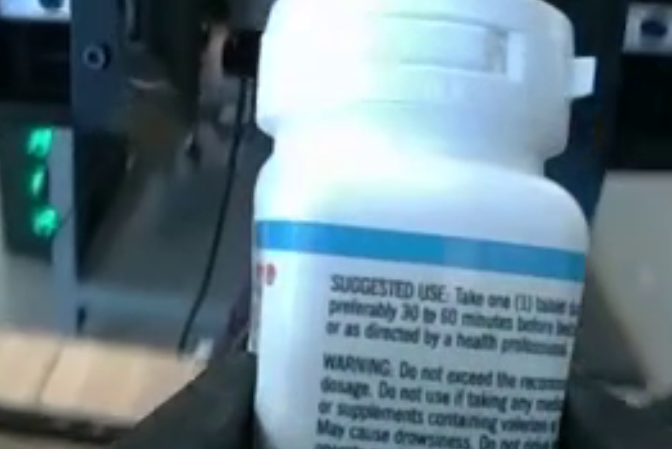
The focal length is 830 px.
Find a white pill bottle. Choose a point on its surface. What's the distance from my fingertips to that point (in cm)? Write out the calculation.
Where the fingertips would meet: at (400, 399), depth ≈ 11.0 cm
White pill bottle: at (419, 301), depth ≈ 8.7 cm
Forward = object depth − fingertip depth = 8.7 − 11.0 = -2.3 cm
Right of the fingertips ≈ 0.0 cm
Down from the fingertips ≈ -1.4 cm
Straight-line distance = √(forward² + right² + down²) = √((-2.3)² + 0.0² + (-1.4)²) = 2.7 cm
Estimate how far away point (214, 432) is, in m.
0.08
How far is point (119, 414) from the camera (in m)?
0.75
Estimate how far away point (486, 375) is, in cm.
8.7
